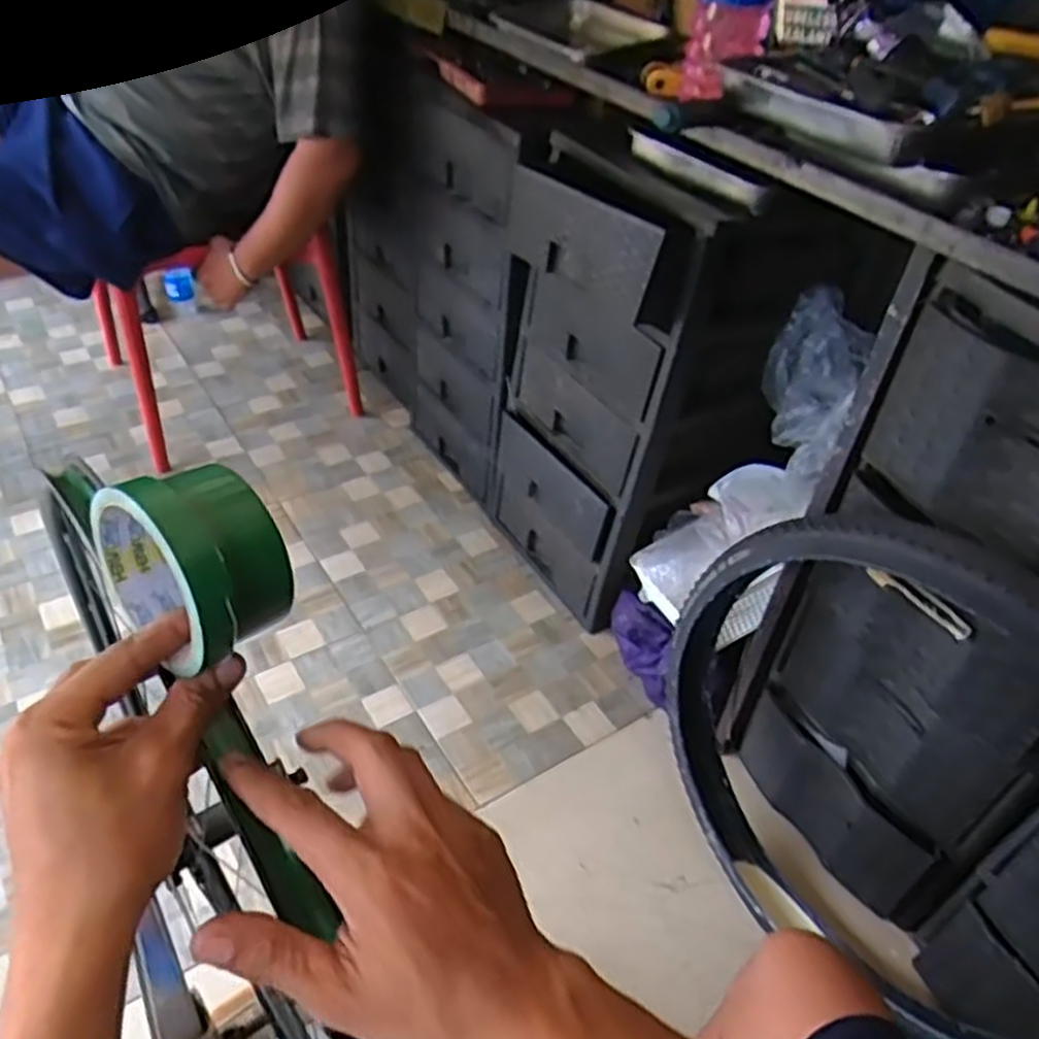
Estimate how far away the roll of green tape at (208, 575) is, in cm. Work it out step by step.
Edges: (132, 478), (197, 676)
True size ~ 9.4 cm
Size in pixels = sqrt((197 - 132)**2 + (676 - 478)**2) = 208 px
Focal length ~ 820 px
Distance = focal length * true size / size in pixels = 820 * 9.4 / 208 = 37.1 cm
